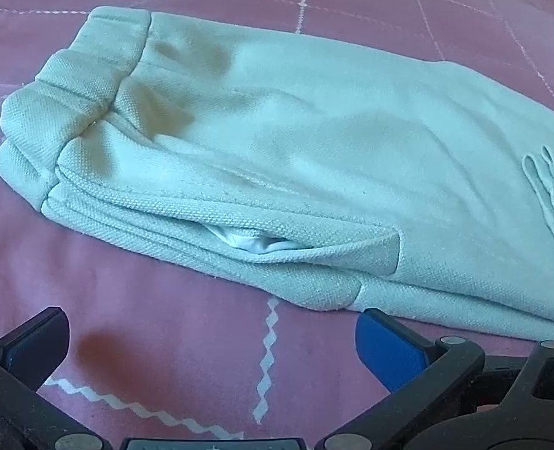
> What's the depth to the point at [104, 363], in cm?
14.0 centimetres.
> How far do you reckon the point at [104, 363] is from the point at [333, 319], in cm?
8.4 centimetres.
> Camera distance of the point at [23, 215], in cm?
17.6 centimetres.
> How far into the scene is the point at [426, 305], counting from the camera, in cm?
17.1 centimetres.
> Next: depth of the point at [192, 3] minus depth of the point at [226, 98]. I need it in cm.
13.8 centimetres.
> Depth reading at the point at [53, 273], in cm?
15.9 centimetres.
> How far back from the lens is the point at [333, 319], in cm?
17.0 centimetres.
